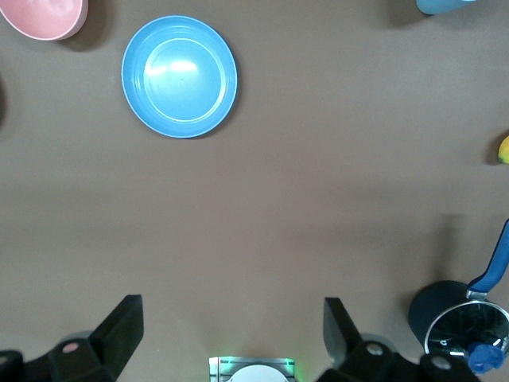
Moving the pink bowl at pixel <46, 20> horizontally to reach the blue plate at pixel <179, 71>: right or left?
Right
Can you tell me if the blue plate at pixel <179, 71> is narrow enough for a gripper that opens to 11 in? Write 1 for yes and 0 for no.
1
